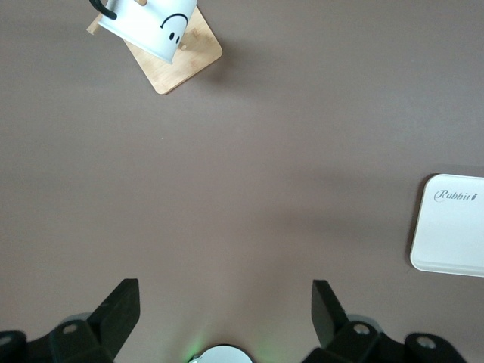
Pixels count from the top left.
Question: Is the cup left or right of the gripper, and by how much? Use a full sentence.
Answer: Laterally, the cup lies away from the gripper tips by 9.4cm left.

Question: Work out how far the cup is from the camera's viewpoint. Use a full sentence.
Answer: Seen from the camera, the cup lies at a depth of 32.9cm.

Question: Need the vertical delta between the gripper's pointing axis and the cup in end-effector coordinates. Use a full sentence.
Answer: In the end effector frame, the vertical misalignment between the approach axis and the cup is 22.8cm up.

